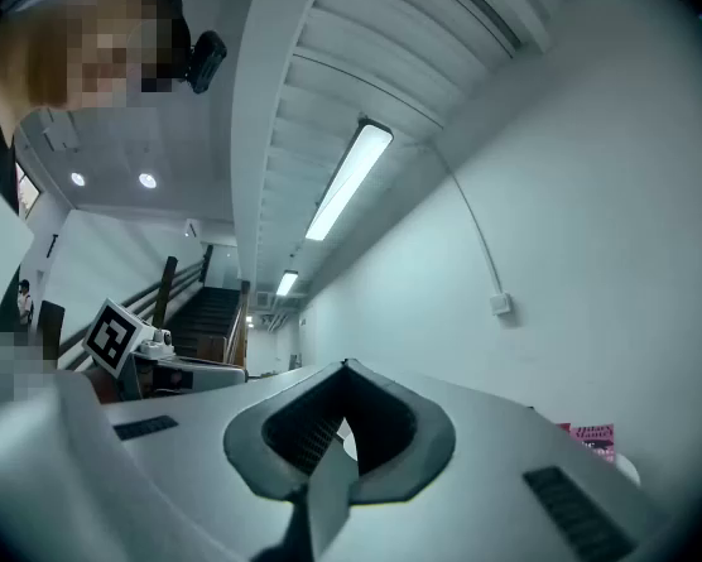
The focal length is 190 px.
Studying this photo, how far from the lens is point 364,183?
1.63 metres

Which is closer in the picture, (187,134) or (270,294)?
(187,134)

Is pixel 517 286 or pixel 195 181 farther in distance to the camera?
pixel 195 181

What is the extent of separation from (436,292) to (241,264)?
2.50 m

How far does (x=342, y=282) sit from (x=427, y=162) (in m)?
1.68

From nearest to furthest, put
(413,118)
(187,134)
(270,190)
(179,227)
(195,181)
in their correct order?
(413,118) < (270,190) < (187,134) < (195,181) < (179,227)

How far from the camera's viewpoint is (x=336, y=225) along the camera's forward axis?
2203mm

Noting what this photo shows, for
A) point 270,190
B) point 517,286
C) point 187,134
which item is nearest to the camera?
point 517,286

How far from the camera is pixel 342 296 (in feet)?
7.97

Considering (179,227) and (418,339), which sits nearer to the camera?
(418,339)

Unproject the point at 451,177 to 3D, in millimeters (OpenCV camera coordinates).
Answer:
(655, -659, 1058)

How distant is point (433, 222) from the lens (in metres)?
1.20

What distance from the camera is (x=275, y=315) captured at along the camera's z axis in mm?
4521

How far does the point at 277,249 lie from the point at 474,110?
2655 millimetres

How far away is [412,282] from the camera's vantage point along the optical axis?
4.470 feet

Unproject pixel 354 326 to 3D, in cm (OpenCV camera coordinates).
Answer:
(3.6, 50.6, 209.7)

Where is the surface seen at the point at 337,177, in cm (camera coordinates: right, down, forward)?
(-8.1, -65.8, 111.2)

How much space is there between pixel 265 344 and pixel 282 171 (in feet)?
16.15

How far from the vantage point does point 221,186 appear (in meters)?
3.18

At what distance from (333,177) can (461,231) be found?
851mm

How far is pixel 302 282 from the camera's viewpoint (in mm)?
3832

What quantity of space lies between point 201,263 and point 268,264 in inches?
111.73

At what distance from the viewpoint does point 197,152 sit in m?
2.37
